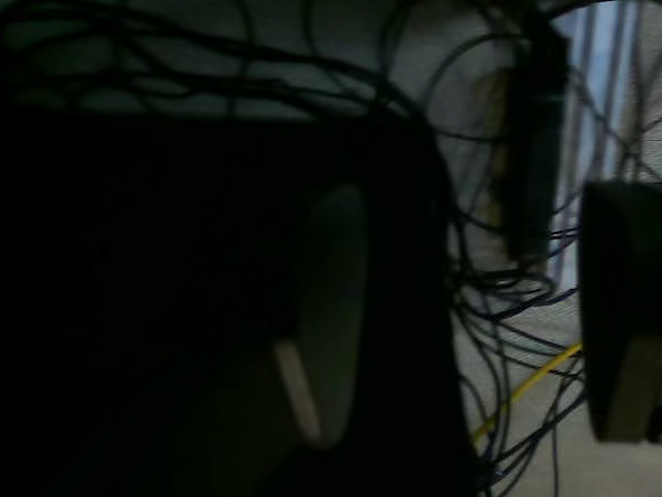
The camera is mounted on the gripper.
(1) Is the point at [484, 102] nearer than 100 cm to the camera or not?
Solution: Yes.
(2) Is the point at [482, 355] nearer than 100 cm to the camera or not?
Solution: Yes.
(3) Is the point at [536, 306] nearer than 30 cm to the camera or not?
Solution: No.
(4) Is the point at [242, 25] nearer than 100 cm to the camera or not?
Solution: Yes.
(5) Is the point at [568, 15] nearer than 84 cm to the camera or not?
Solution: Yes.
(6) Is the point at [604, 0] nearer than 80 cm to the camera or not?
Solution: Yes.
